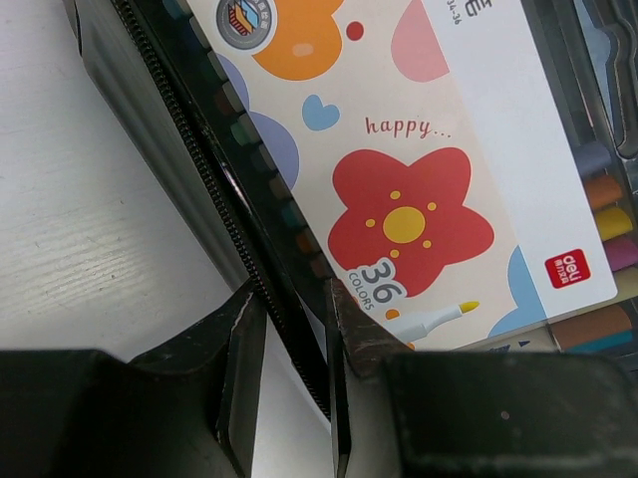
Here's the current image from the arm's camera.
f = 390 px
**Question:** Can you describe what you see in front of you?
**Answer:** My dark gripper fingers are at the bottom, close to the black zippered edge of a case. Beside it is a pale package decorated with colorful flowers and hearts, with rows of colored sticks or markers showing at the right. It all rests on a light grey surface.

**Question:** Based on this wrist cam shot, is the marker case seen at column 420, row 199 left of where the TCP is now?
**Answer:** No.

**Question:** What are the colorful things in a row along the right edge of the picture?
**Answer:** Colored drawing sticks, like crayons or markers

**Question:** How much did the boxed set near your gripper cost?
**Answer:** I can't tell from the photo.

